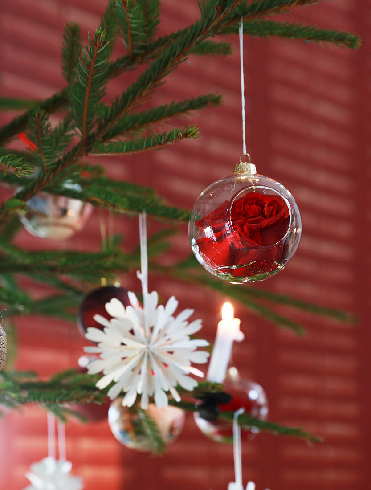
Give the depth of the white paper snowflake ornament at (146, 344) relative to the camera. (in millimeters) 716
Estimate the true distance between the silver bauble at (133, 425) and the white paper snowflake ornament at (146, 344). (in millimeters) 157
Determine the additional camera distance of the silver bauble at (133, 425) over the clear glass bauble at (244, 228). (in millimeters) 232
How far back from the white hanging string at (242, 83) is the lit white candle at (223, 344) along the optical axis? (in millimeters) 155
